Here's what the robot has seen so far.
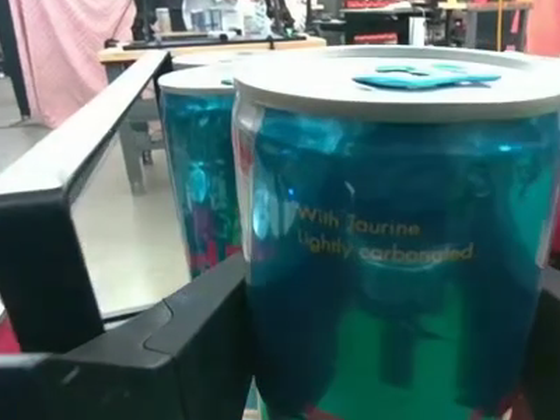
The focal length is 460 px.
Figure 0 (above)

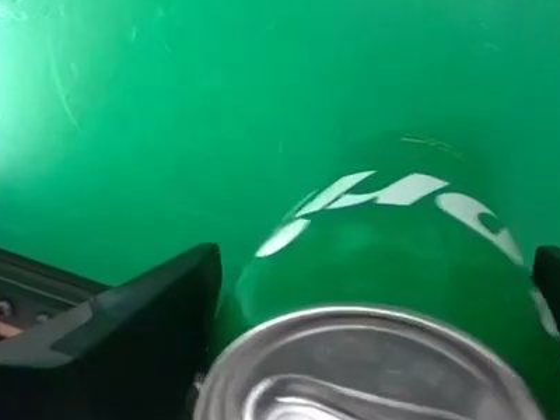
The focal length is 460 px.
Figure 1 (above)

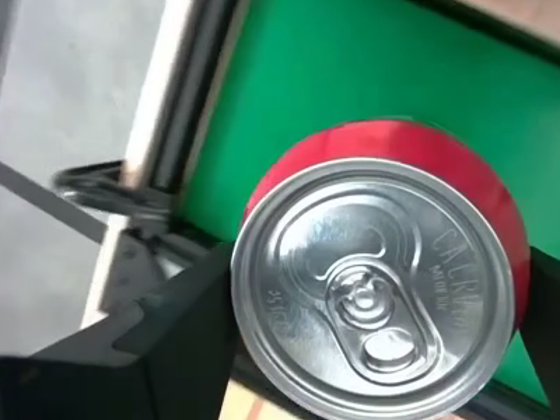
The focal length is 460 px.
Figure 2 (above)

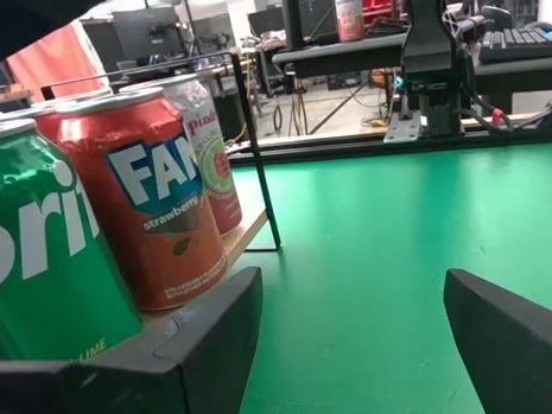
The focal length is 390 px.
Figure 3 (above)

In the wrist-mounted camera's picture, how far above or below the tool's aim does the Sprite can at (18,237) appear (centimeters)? 0.3 cm up
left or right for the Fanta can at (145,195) Left
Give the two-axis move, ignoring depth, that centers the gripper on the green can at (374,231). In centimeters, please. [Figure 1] 0.4 cm to the left, then 2.5 cm up
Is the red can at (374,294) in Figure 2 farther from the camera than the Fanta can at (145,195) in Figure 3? No
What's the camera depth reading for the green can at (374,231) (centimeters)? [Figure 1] About 6.9 cm
